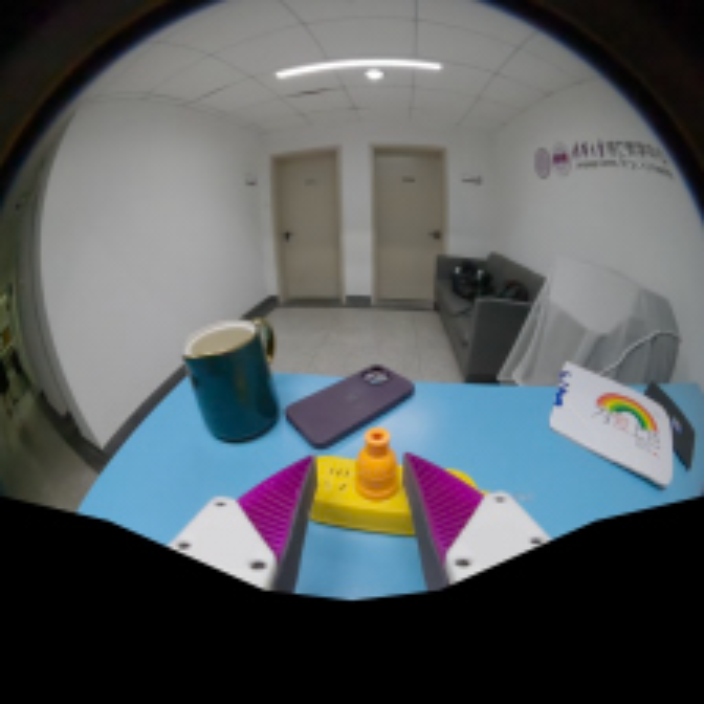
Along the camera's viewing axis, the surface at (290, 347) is 2.39 m out.
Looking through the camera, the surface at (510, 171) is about 2.09 m away.
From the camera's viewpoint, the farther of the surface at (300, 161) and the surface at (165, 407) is the surface at (300, 161).
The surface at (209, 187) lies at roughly 1.98 m from the camera.
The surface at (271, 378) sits 0.31 m from the camera.
